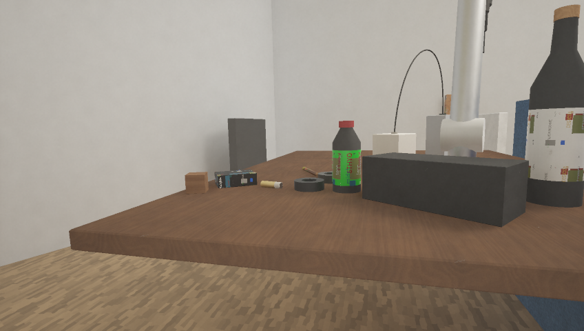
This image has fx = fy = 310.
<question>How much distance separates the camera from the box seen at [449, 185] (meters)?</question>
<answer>0.44 metres</answer>
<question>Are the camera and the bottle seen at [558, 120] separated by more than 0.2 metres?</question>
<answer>yes</answer>
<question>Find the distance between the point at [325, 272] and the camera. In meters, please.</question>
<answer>0.34 metres</answer>
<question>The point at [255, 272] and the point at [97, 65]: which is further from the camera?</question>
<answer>the point at [97, 65]</answer>
